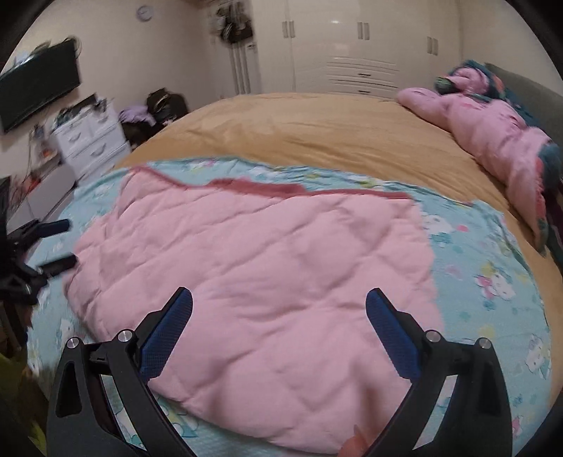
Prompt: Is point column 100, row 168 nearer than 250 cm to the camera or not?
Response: yes

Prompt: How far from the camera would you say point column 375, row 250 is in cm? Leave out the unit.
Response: 23.6

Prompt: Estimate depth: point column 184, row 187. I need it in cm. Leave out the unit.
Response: 34.3

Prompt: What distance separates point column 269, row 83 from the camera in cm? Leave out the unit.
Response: 209.1

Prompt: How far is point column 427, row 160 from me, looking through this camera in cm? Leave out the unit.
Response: 52.8

